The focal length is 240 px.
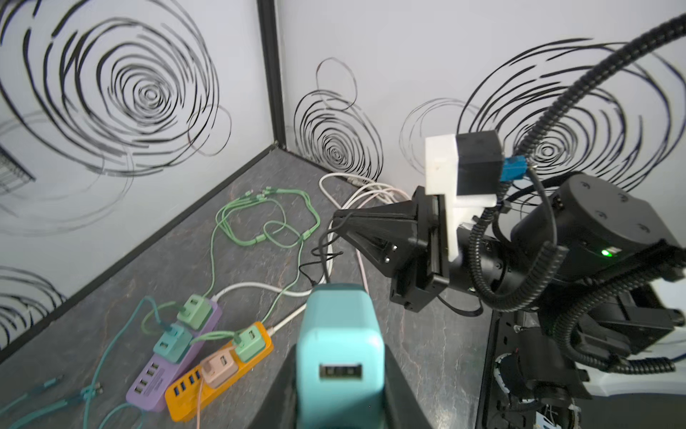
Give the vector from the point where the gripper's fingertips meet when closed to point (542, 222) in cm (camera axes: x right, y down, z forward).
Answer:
(15.0, -4.8, 8.3)

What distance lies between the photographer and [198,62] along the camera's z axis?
1.647 ft

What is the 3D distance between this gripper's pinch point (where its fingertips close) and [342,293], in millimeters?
23

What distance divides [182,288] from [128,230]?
18.4cm

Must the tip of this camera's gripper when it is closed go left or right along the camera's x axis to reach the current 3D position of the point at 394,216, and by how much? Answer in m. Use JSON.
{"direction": "right", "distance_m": 0.050}

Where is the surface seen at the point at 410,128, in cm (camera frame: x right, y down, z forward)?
(16.9, -20.2, 58.0)

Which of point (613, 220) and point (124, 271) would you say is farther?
point (124, 271)

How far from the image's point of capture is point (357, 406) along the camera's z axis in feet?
0.226

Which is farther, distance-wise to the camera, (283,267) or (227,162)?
(227,162)

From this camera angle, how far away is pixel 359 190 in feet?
2.172

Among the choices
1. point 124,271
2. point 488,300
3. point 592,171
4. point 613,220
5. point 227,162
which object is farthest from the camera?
point 227,162

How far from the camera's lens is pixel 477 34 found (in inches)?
16.37

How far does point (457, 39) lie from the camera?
0.434 m

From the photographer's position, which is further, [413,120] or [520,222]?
[413,120]

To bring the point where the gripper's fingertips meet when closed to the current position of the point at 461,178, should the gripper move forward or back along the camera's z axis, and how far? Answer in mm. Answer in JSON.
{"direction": "forward", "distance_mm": 58}

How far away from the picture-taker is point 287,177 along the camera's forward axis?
2.272 feet

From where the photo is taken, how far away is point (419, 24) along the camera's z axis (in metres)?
0.449

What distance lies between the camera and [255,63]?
2.042 ft

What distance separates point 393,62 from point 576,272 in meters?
0.488

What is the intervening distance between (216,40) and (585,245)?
67.2cm

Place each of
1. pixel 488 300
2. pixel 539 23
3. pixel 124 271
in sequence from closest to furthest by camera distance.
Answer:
pixel 488 300 < pixel 539 23 < pixel 124 271

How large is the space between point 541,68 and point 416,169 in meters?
0.295

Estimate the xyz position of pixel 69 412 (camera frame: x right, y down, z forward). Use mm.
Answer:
(-406, 271, 356)

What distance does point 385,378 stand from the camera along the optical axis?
7.2 cm

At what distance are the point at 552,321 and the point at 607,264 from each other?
0.080m

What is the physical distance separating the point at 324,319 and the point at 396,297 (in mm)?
167

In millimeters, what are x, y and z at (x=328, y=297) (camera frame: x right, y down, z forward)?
(-5, 28, 91)
